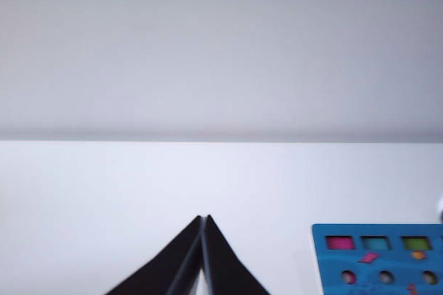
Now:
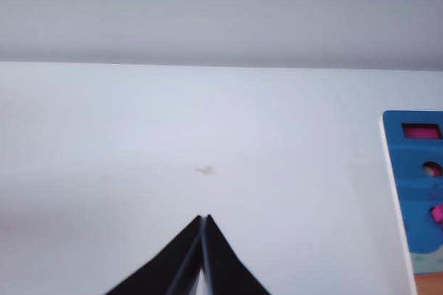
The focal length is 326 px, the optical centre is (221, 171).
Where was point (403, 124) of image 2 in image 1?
[326, 237]
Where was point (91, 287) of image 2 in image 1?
out of view
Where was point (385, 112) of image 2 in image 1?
[313, 225]
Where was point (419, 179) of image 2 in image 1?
[338, 286]
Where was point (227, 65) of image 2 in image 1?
[191, 145]
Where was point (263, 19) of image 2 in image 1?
[220, 112]
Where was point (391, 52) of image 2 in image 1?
[327, 135]
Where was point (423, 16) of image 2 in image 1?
[350, 109]
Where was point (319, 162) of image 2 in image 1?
[270, 252]
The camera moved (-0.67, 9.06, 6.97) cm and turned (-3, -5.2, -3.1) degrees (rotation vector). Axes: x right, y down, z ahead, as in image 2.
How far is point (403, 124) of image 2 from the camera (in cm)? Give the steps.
In image 1: (326, 237)
Lens distortion: small
With the camera's turn undone = (326, 237) rotated by (3, 5.2, 3.1) degrees = (355, 228)
Disparity in y = 228 − 124 = 104 px
Pixels from centre = 228 − 171 = 57 px
Depth = (focal length × move down − pixels from centre × move ahead) ÷ disparity = (326 × 9.06 − 57 × 6.97) ÷ 104 = (2953.56 − 397.29) ÷ 104 = 2556.27 ÷ 104 = 24.6 cm
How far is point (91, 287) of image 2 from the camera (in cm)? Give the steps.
In image 1: out of view, so can't triangulate
Estimated depth ≈ 22.5 cm
